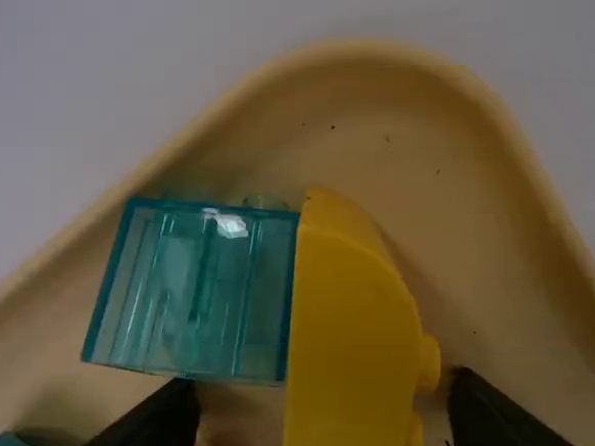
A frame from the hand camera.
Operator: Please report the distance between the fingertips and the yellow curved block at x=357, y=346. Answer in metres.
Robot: roughly 0.037 metres
